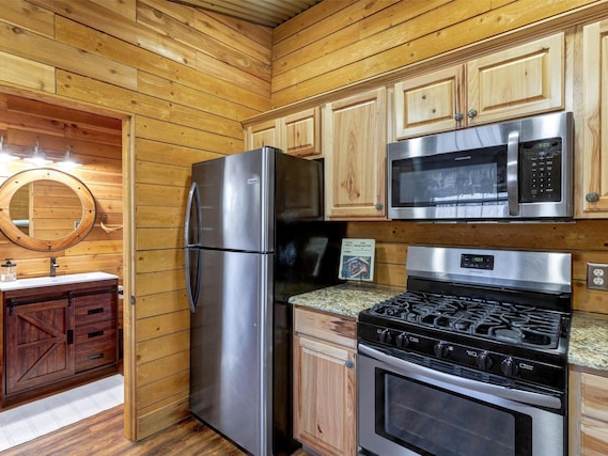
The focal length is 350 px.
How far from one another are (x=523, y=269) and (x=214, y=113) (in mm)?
2167

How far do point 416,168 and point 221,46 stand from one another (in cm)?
177

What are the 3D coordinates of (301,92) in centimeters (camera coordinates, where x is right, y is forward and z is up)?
(-2, 281, 109)

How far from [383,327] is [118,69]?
206 centimetres

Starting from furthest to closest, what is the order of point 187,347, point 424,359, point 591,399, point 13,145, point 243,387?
1. point 13,145
2. point 187,347
3. point 243,387
4. point 424,359
5. point 591,399

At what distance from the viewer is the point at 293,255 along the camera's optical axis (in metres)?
2.01

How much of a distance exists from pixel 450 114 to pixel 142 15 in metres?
1.93

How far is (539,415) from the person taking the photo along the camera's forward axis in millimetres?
1210

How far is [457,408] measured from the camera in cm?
139

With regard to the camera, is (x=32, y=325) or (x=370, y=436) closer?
(x=370, y=436)

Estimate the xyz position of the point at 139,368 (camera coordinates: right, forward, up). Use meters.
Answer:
(-1.03, 2.16, -0.88)

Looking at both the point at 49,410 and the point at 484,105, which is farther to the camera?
the point at 49,410

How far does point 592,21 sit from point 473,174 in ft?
2.26

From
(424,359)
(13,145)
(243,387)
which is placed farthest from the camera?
(13,145)

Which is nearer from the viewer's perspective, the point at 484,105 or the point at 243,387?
the point at 484,105

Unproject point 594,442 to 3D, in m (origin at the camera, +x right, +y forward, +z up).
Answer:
(0.93, 1.15, -0.69)

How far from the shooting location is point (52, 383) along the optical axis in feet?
8.80

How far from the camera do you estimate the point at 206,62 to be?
2.50m

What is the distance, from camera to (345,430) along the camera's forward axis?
1746mm

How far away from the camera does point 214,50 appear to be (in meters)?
2.55

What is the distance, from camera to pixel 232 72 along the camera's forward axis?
267cm

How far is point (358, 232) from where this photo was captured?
241 cm

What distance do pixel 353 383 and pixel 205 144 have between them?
5.99 ft
